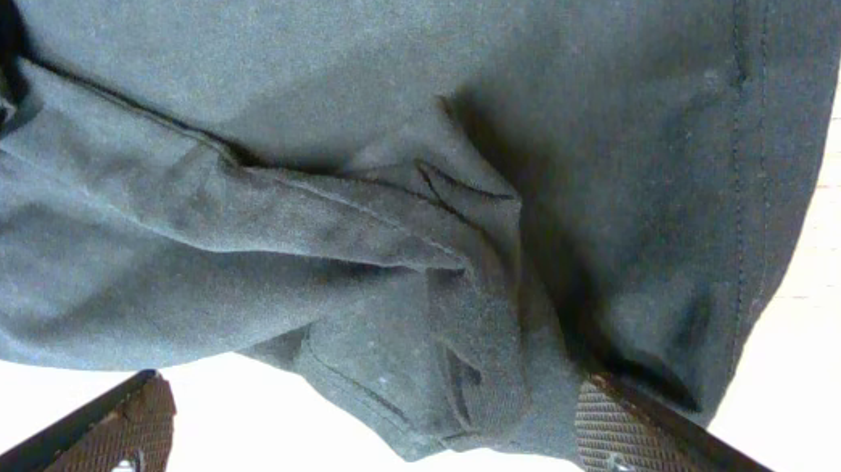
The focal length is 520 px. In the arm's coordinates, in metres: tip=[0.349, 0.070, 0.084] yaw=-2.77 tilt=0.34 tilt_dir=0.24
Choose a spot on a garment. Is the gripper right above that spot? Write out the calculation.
Garment: at (405, 157)
Spot straight below the gripper: (453, 244)
Gap right in the image ≈ -0.020 m
Gap up in the image ≈ 0.021 m
Image right, in the arm's axes = (cos(yaw), sin(yaw)) = (cos(-2.77), sin(-2.77)) = (-0.932, -0.363)
Image up, in the arm's axes = (-sin(yaw), cos(yaw)) = (0.363, -0.932)
Move = gap right × image right + gap up × image up = -0.020 × (-0.932, -0.363) + 0.021 × (0.363, -0.932) = (0.026, -0.012) m
New position = tip + move = (0.349, 0.070) + (0.026, -0.012) = (0.375, 0.058) m
Distance to move = √(0.026² + (-0.012)²) = 0.029 m
Lined up (within 0.02 m)? 0.029 ≥ 0.02, so no
